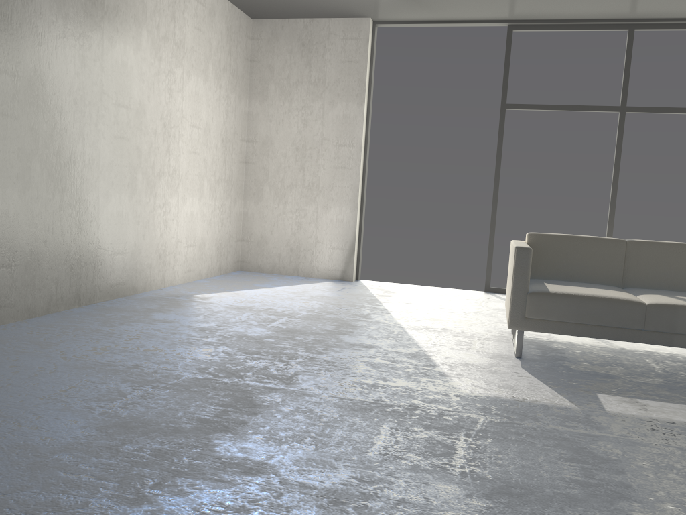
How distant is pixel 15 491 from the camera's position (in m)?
1.47

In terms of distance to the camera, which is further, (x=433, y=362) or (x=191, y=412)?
(x=433, y=362)

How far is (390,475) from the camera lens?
66.6 inches

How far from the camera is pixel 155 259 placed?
455 cm

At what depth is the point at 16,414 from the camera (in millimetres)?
1960

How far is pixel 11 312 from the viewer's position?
3.21 meters

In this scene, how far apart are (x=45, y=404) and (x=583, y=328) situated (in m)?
2.49

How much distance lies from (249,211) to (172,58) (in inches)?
72.8

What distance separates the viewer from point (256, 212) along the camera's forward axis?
5995 mm

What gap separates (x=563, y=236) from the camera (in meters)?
3.62

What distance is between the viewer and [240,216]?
6007mm

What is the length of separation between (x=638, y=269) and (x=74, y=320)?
3288mm

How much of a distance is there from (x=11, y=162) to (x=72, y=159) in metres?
0.47

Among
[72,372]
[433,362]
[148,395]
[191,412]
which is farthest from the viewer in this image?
[433,362]

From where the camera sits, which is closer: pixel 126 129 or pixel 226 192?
pixel 126 129

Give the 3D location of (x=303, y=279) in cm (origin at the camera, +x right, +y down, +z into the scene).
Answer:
(-39, 21, 575)

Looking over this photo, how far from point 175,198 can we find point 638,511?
13.1ft

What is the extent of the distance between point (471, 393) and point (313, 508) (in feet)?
3.88

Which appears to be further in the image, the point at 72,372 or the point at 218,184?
the point at 218,184

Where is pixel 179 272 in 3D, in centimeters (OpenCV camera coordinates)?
(-135, 12, 492)

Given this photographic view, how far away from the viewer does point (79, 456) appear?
5.51 feet

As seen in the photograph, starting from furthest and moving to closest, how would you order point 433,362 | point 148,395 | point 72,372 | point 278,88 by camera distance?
point 278,88, point 433,362, point 72,372, point 148,395

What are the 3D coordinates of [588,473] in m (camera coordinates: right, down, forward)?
(0.74, 0.65, 1.79)
